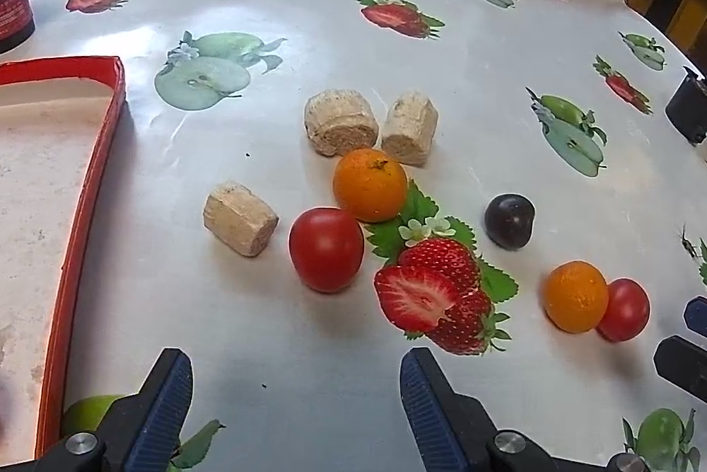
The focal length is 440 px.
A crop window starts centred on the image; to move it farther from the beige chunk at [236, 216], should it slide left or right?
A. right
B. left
A
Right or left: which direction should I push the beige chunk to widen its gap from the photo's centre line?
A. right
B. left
B
